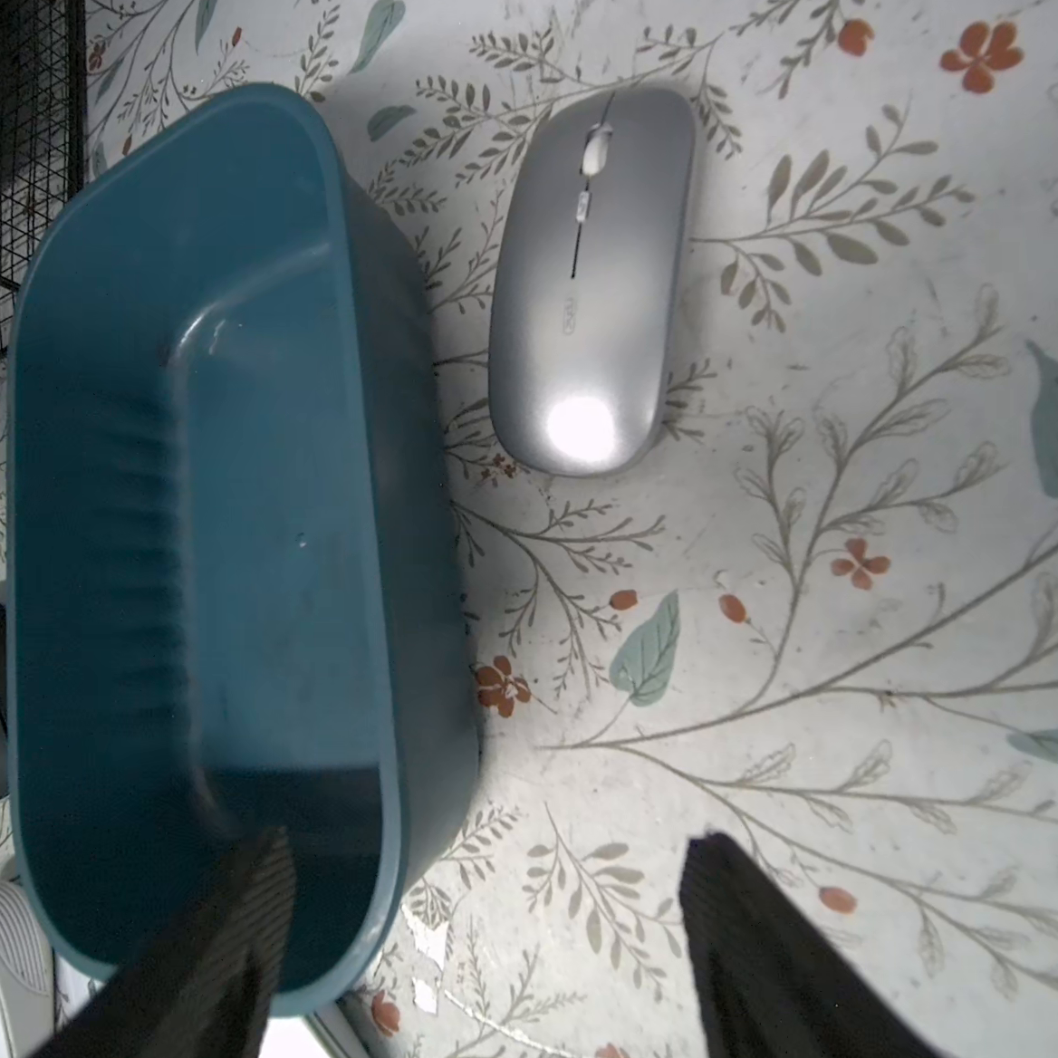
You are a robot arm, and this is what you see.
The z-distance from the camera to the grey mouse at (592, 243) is 17.8 centimetres.
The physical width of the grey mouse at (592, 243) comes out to 5.6 centimetres.
